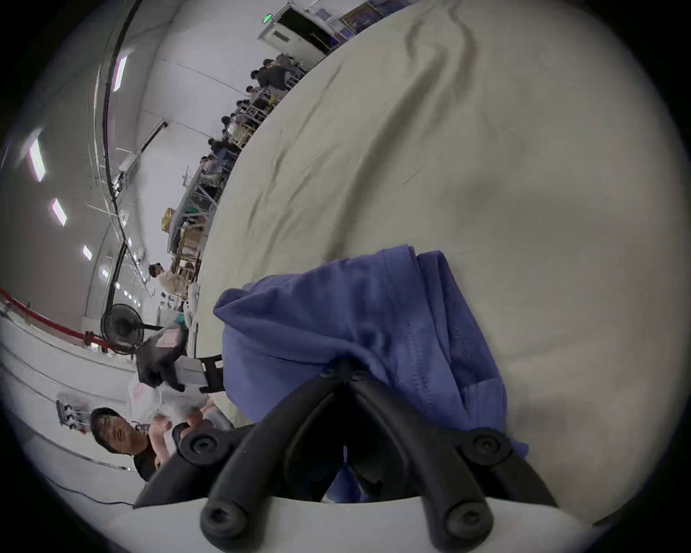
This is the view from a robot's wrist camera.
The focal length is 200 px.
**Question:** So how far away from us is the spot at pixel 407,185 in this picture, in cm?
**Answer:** 13.4 centimeters

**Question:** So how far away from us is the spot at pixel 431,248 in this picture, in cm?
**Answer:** 11.2 centimeters

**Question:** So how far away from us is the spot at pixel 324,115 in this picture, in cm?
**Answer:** 28.8 centimeters

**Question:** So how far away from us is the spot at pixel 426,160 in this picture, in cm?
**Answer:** 12.7 centimeters

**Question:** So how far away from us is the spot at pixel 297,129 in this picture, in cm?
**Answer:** 36.4 centimeters

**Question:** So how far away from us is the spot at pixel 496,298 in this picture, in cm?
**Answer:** 8.2 centimeters

